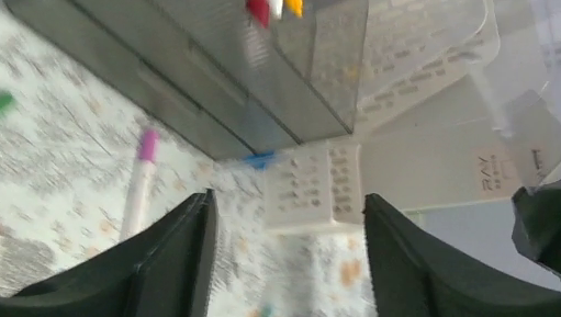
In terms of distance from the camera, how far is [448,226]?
822 millimetres

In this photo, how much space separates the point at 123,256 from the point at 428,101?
1.715ft

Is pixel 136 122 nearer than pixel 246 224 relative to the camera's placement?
Yes

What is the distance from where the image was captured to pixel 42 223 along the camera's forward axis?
1.085 feet

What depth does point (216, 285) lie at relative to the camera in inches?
18.42

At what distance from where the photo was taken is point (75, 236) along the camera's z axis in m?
0.350

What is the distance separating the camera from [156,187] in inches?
16.75

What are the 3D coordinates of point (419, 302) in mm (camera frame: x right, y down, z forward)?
(23, 24, 78)

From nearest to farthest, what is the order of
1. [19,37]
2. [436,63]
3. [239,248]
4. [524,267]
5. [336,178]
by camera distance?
[19,37]
[239,248]
[436,63]
[336,178]
[524,267]

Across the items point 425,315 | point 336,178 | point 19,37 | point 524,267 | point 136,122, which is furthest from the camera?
point 524,267

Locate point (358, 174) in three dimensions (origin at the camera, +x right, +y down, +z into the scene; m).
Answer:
(0.097, 0.020, 0.586)

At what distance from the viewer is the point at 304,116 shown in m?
0.393

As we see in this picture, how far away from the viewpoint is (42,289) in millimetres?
76

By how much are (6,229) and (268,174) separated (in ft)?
0.992

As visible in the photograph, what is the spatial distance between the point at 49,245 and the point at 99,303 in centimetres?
30.5

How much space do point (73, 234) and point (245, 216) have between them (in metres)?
0.211

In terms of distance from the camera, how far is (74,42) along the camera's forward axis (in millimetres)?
348

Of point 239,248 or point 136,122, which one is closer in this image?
point 136,122

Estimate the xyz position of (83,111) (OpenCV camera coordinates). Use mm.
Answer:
(-154, -37, 373)

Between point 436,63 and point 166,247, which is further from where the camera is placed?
point 436,63

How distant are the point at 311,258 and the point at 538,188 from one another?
0.362m

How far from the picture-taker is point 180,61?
350mm

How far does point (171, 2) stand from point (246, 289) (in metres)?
0.317
